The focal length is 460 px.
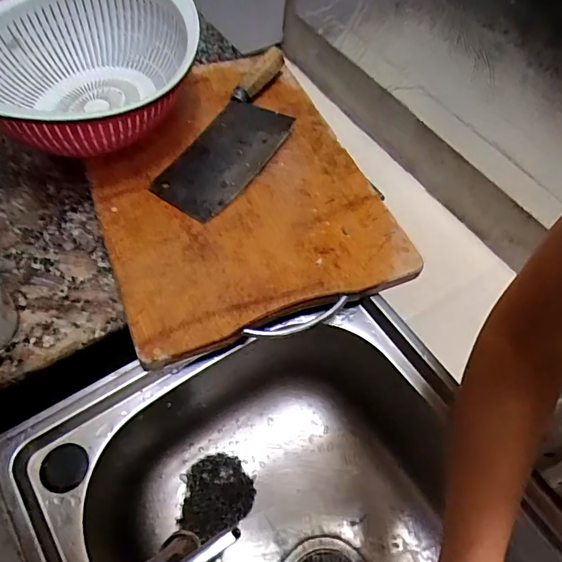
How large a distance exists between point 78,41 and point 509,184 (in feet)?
3.705

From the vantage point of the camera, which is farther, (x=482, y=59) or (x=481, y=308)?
(x=481, y=308)

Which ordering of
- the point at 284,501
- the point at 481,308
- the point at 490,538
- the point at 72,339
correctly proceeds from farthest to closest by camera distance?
1. the point at 481,308
2. the point at 284,501
3. the point at 72,339
4. the point at 490,538

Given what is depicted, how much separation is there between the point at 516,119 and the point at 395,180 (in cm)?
48.9

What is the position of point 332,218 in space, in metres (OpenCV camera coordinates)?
(0.056, -0.067, 0.489)

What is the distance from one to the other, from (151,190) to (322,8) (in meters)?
1.362

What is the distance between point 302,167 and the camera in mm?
524

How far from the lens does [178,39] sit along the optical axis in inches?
20.84

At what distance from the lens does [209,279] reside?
0.438m

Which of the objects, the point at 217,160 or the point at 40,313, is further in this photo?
the point at 217,160

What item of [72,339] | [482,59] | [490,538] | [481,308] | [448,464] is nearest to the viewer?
[490,538]

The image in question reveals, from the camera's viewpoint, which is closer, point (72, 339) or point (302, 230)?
point (72, 339)

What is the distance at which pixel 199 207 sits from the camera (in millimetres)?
487

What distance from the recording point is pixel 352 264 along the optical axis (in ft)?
1.506

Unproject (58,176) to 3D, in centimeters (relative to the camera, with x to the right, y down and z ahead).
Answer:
(-25.4, -11.9, 52.3)

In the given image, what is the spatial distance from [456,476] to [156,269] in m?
0.316

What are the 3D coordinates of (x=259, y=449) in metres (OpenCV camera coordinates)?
(-0.026, 0.207, 0.562)

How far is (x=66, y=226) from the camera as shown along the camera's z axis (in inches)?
19.00

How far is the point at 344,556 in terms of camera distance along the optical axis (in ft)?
1.674

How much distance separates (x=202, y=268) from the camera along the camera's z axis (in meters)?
0.444

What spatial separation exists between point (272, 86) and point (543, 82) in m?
0.870

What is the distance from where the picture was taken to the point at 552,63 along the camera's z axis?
1071mm

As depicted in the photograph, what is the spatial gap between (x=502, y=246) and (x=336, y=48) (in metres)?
0.944
